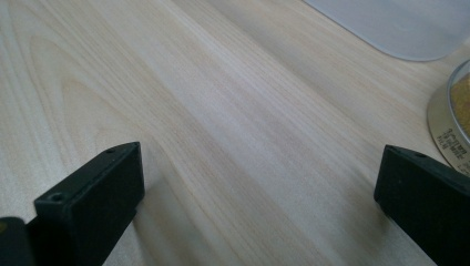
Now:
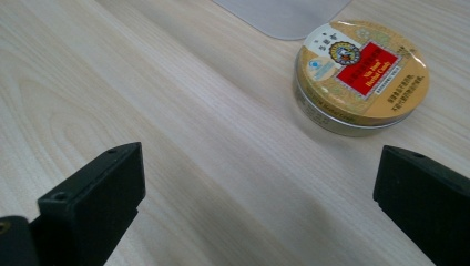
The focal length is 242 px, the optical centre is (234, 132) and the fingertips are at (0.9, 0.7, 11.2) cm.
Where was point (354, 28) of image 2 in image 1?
out of view
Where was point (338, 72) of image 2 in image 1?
out of view
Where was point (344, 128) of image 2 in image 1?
out of view
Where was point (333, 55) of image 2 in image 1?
out of view
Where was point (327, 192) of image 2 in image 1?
out of view
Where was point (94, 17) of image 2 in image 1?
[159, 9]
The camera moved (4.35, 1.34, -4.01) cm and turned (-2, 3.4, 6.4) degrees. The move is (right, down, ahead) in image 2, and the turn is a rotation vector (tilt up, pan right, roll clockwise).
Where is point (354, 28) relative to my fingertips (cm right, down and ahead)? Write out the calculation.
In image 1: out of view, so can't triangulate
Depth by eye ≈ 14.4 cm
Right of the camera = (x − centre x) × depth ÷ focal length = (354 − 234) × 14.4 ÷ 242 = 7.1 cm
Down from the camera = (y − centre y) × depth ÷ focal length = (28 − 132) × 14.4 ÷ 242 = -6.2 cm
From the fingertips = (right, down, depth) − fingertips = (7.1, -6.2, 14.4) − (0.9, 0.7, 11.2) = (6.2, -6.9, 3.2) cm
Between the fingers? no
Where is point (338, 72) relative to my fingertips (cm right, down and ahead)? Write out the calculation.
In image 1: out of view, so can't triangulate
Depth by eye ≈ 13.0 cm
Right of the camera = (x − centre x) × depth ÷ focal length = (338 − 234) × 13.0 ÷ 242 = 5.6 cm
Down from the camera = (y − centre y) × depth ÷ focal length = (72 − 132) × 13.0 ÷ 242 = -3.2 cm
From the fingertips = (right, down, depth) − fingertips = (5.6, -3.2, 13.0) − (0.9, 0.7, 11.2) = (4.7, -3.9, 1.8) cm
Between the fingers? no
